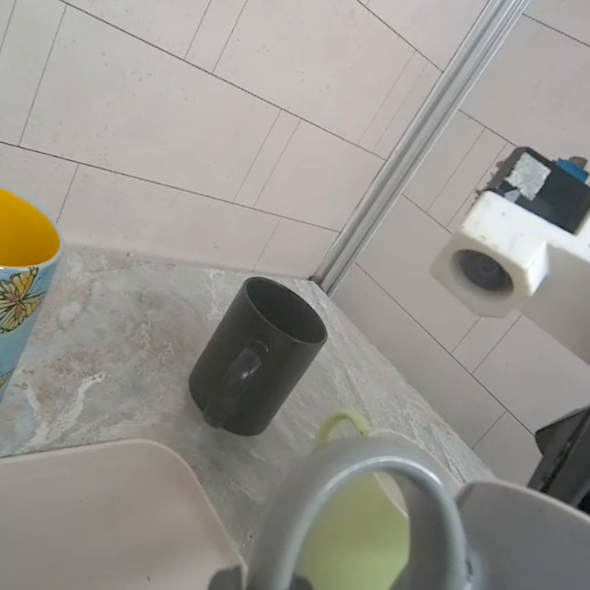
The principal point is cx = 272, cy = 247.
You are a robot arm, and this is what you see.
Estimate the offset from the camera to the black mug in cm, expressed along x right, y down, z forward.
1.4, 3.9, 41.0
